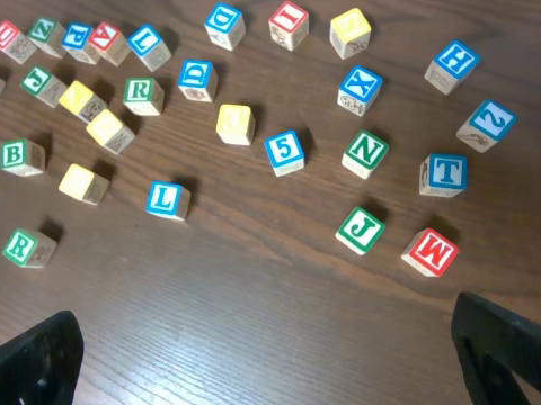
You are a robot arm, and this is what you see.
Prompt: Is more or less of the green-edged cube located at (365, 152) found on the photo's left half than on its right half?
Response: less

Prompt: Which side of the image centre has room free of the green-edged cube located at (365, 152), left or right?
Response: left

Prompt: Which way would a fan aimed from the blue-framed cube located at (361, 86) at the yellow cube located at (234, 122) push the air, right or left as seen by the camera?
Response: left

